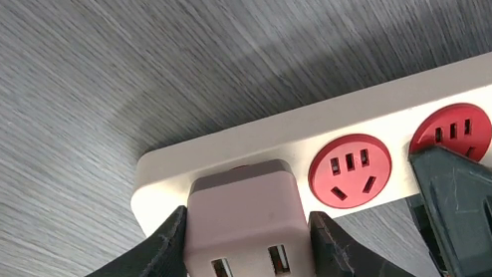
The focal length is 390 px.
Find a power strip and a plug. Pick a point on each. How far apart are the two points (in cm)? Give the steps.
Power strip: pixel (491, 81), depth: about 15.4 cm
Plug: pixel (247, 242), depth: about 12.1 cm
Gap across the image: about 11.1 cm
Depth gap = 15.4 - 12.1 = 3.3 cm
Total distance = sqrt(gap across the image^2 + depth gap^2) = sqrt(11.1^2 + 3.3^2) = 11.6 cm
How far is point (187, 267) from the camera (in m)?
0.123
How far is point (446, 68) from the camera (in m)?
0.166
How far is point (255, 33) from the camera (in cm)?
17.0
